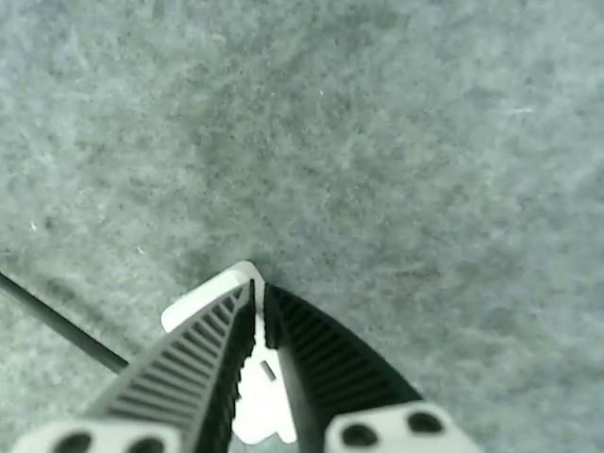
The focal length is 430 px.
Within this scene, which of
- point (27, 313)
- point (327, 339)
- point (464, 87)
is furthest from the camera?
point (27, 313)

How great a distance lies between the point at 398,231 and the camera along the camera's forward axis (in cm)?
13.4

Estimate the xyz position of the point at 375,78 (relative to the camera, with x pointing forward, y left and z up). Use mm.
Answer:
(128, -23, 45)

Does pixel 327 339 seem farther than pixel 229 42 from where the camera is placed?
No

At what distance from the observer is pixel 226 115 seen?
13.3cm

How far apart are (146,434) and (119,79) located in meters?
0.107

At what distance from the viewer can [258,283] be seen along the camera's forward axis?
13.9 centimetres

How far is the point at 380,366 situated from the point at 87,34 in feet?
0.426

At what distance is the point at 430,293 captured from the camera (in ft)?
0.446

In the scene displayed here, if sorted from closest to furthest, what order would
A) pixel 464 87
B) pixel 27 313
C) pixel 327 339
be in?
pixel 327 339, pixel 464 87, pixel 27 313

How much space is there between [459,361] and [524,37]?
0.330ft

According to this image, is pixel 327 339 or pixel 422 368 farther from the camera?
pixel 422 368

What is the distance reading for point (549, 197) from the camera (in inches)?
5.09

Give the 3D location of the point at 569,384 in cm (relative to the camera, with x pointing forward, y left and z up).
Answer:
(13.7, -8.6, -5.1)

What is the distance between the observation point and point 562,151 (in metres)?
0.127

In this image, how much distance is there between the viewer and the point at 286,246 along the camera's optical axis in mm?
137

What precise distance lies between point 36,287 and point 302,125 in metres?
0.105

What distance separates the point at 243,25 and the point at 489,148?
83mm

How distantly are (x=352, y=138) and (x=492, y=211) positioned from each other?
0.048 m

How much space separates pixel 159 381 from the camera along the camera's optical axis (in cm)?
8.7

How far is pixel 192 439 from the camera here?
7.2 cm

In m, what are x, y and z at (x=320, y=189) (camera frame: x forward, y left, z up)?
(0.134, -0.006, 0.012)
